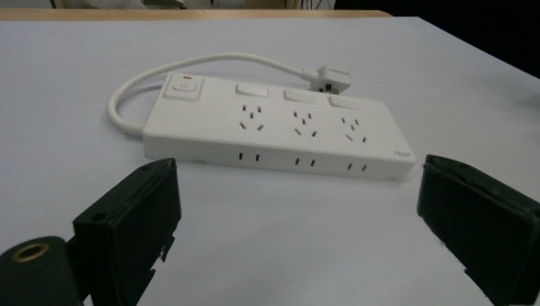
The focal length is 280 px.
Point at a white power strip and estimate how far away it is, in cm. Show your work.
Pixel: (226, 123)
Opposite edges: (150, 113), (407, 143)
Apparent size = √((407 − 150)² + (143 − 113)²) = 259 px
True size ≈ 21.2 cm
Distance = focal length × true size ÷ apparent size = 280 × 21.2 ÷ 259 = 22.9 cm
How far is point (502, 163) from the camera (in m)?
0.286
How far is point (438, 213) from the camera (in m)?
0.084
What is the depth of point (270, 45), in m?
0.389
